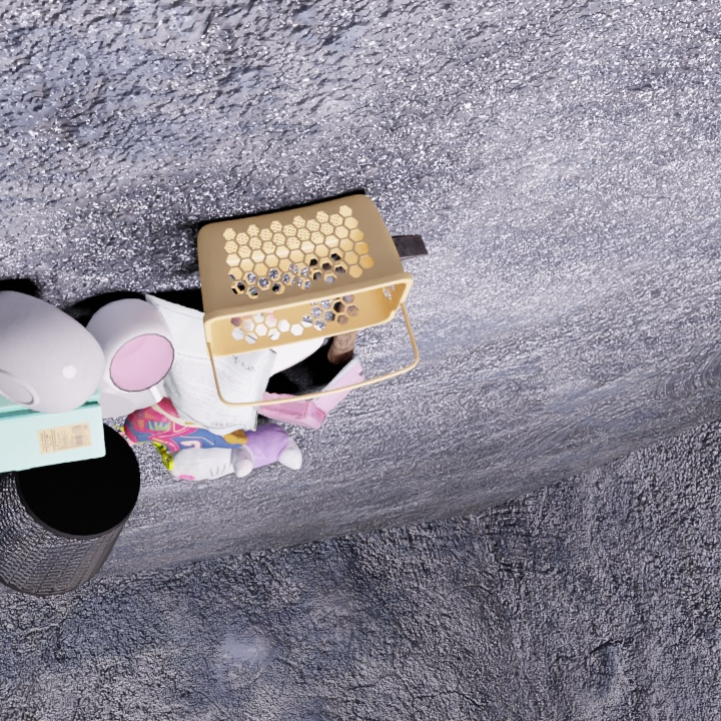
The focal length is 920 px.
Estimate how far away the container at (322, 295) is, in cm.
83.7
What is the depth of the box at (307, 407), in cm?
129.3
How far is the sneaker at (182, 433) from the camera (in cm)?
130.1
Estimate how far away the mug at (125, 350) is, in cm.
94.2
